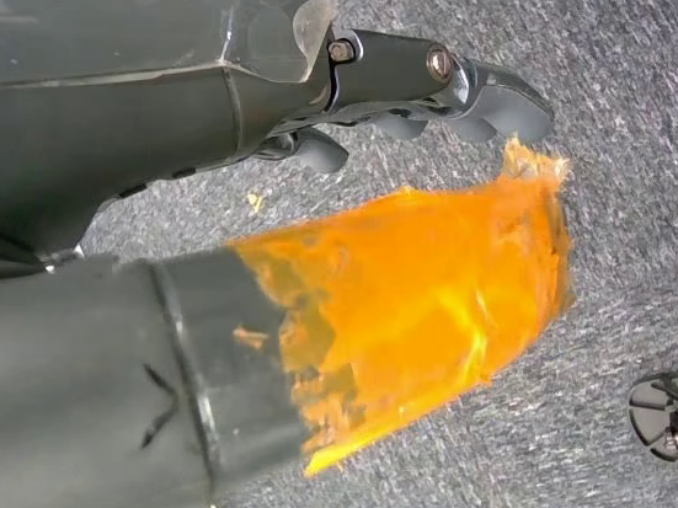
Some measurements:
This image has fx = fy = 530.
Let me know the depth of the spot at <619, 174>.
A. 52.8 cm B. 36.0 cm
A
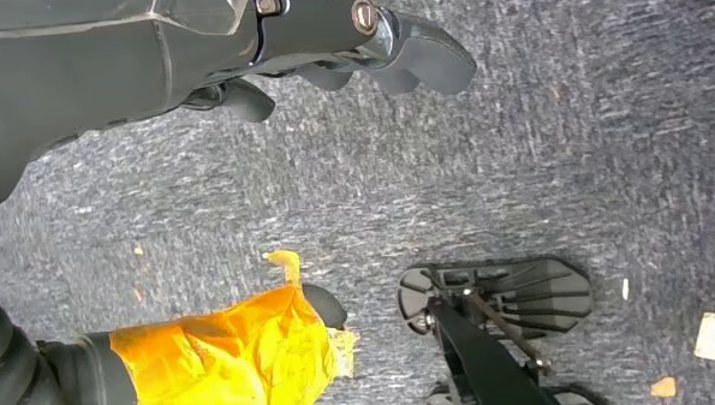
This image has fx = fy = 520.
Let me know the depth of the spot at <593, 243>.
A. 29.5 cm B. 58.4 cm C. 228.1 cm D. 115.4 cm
B
